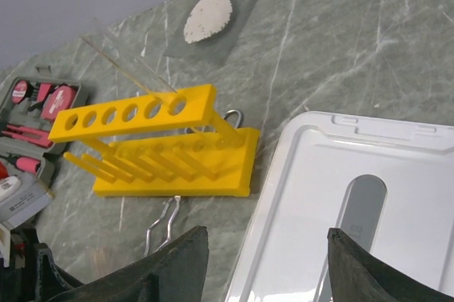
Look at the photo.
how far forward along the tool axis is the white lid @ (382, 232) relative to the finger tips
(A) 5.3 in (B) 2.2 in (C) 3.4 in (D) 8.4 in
C
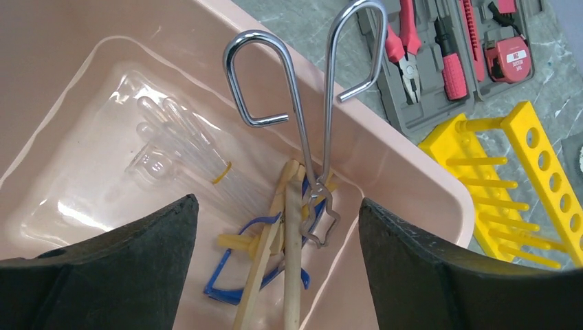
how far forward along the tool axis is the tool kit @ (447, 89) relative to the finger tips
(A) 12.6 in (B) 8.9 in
B
